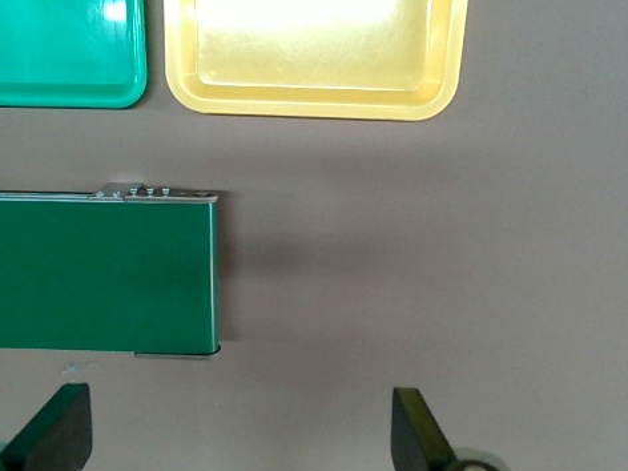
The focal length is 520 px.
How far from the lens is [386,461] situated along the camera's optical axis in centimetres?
62.2

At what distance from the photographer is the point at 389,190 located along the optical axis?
523 mm

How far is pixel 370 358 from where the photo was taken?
57.9 cm

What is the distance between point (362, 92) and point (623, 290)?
0.349 meters

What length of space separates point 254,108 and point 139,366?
1.046ft

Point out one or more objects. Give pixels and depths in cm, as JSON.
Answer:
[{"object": "long dark-green conveyor belt", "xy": [31, 273], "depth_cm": 46.2}, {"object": "green tray", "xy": [12, 95], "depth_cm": 45.9}, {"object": "yellow tray", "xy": [309, 103], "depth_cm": 47.3}]

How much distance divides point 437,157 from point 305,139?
0.431 feet

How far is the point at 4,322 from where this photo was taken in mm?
475

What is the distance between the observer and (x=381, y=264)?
0.546 m

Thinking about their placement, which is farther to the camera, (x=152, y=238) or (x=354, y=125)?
(x=354, y=125)

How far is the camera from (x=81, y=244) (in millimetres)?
456

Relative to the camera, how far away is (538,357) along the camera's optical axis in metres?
0.585

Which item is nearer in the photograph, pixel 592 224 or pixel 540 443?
pixel 592 224

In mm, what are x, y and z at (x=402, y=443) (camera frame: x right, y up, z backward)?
(23, -55, -139)

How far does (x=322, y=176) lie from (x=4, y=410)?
0.462 metres

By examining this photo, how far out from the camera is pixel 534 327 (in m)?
0.574

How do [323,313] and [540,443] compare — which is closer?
[323,313]

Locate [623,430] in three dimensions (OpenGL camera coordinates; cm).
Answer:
(35.2, -22.2, -61.7)
